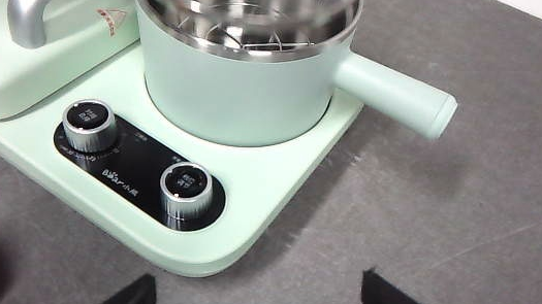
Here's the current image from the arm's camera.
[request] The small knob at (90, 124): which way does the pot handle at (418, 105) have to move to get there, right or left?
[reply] Left
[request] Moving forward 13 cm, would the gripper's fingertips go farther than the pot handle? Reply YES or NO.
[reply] NO
